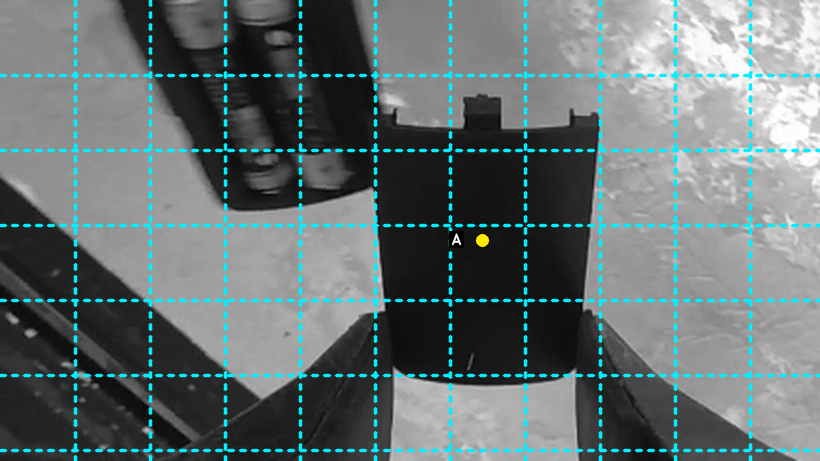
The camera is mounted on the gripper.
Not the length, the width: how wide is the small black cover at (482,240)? around 38 mm
